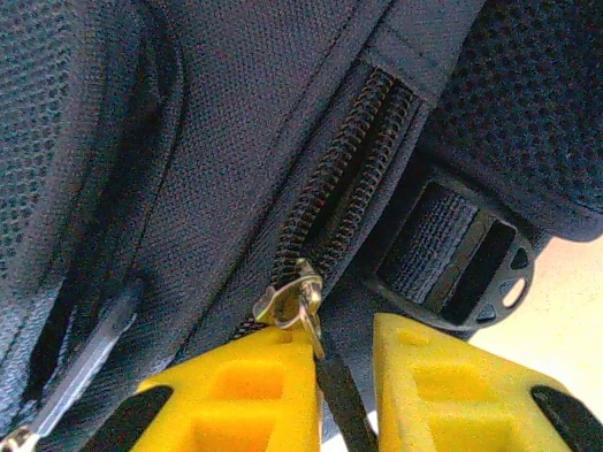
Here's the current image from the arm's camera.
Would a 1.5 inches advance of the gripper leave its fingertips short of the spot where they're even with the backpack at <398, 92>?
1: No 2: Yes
1

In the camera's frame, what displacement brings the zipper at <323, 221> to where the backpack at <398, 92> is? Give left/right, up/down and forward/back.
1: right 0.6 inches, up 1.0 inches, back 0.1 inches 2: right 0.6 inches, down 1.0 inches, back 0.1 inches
1

